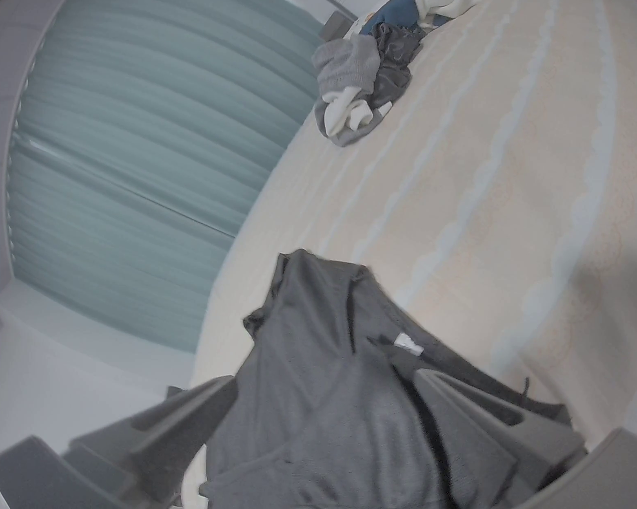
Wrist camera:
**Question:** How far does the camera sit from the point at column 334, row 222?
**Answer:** Around 29.1 cm

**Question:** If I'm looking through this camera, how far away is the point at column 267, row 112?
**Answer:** Around 130.3 cm

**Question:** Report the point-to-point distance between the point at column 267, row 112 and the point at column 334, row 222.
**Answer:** Around 143.4 cm

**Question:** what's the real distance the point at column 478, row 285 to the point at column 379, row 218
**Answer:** Around 12.4 cm

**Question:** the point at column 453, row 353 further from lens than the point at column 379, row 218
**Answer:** Nope

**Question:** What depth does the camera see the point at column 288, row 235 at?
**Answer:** Around 43.6 cm

